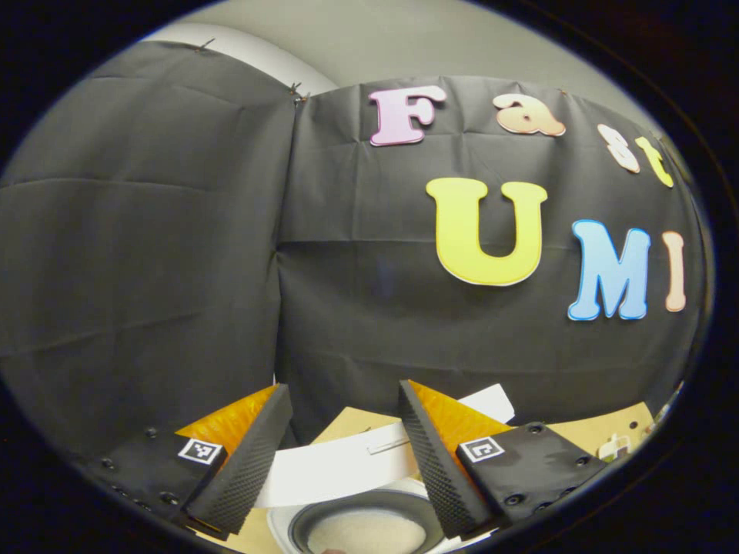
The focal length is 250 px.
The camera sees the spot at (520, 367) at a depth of 59.1cm.
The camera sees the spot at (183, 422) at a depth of 42.3cm.
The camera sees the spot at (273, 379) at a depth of 78.3cm.
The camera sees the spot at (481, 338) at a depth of 64.7cm.
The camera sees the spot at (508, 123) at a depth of 62.2cm.
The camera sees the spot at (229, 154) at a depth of 61.1cm.
